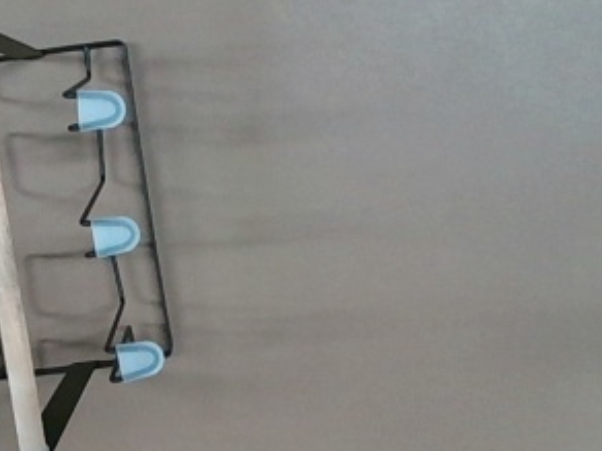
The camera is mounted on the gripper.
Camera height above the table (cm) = 57
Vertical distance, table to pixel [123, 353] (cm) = 2
